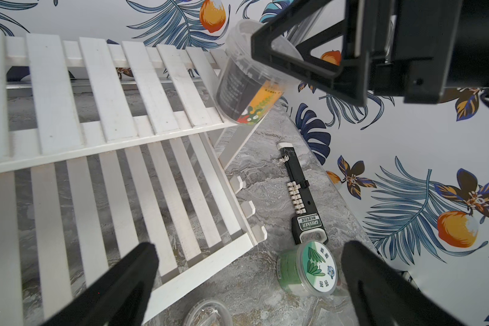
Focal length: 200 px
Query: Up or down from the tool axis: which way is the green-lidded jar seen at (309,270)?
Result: Shift down.
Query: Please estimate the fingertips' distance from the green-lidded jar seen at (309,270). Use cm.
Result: 33.3 centimetres from the fingertips.
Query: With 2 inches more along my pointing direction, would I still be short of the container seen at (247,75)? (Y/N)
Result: Y.
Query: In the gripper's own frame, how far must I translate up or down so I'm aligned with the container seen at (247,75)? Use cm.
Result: It's 5.6 centimetres up in the gripper's frame.
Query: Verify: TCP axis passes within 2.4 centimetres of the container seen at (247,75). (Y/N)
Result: N.
